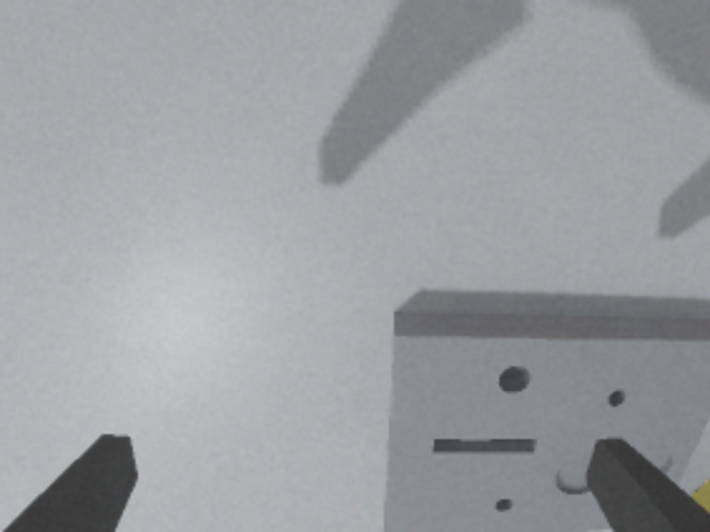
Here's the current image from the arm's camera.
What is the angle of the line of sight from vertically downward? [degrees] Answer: About 22 degrees
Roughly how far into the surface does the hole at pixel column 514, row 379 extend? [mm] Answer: About 8 mm
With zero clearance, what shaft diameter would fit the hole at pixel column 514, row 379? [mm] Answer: About 11 mm
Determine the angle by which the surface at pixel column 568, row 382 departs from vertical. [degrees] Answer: About 90 degrees
